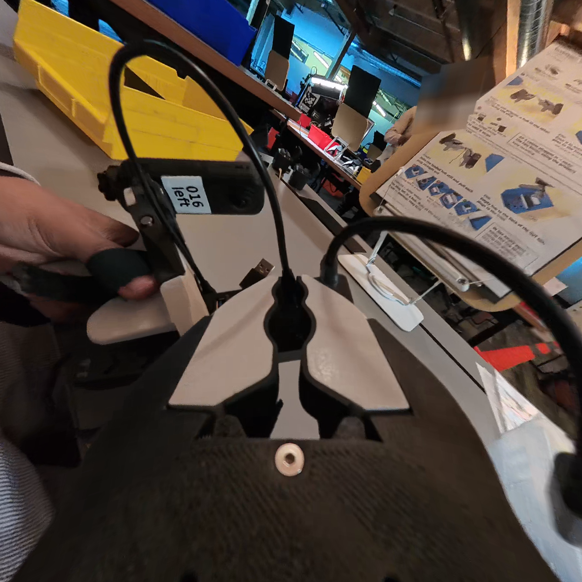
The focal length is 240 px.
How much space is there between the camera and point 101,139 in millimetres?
339

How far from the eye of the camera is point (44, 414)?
235 mm

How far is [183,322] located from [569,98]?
2.332ft

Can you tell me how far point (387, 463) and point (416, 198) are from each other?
499 mm

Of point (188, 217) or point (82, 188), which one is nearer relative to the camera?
point (82, 188)

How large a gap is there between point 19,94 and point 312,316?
55.5cm

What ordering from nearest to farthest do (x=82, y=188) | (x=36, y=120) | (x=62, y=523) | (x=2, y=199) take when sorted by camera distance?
(x=62, y=523)
(x=2, y=199)
(x=82, y=188)
(x=36, y=120)

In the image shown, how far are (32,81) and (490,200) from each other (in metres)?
0.771

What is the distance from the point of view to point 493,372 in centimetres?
59.2

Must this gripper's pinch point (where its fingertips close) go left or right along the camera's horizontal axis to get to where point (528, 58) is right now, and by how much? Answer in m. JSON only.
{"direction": "right", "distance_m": 2.947}

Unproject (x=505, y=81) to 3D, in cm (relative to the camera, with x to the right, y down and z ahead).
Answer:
(40.0, -39.1, 45.5)

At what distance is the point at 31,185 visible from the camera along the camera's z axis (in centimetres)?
14.4

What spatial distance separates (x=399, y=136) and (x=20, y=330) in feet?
9.087

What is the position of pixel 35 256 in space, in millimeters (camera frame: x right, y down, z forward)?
(-153, -21, 146)

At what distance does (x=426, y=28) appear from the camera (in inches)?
188.32

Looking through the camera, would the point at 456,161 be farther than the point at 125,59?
Yes

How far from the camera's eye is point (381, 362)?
0.078m

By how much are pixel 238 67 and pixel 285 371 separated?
910 millimetres

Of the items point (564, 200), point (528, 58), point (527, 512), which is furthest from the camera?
point (528, 58)

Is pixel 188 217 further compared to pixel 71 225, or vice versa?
pixel 188 217

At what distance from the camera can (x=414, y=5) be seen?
4446 millimetres

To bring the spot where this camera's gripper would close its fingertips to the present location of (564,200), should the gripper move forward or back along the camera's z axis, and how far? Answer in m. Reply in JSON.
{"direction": "forward", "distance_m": 0.234}

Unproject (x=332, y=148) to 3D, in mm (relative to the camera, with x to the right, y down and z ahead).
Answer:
(383, -1297, 2225)

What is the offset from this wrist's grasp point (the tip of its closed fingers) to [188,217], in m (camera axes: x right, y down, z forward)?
(-0.152, -0.103, 0.219)

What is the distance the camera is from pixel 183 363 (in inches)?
2.99

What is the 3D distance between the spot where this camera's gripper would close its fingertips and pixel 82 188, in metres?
0.308

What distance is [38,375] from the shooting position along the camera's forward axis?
0.242 meters
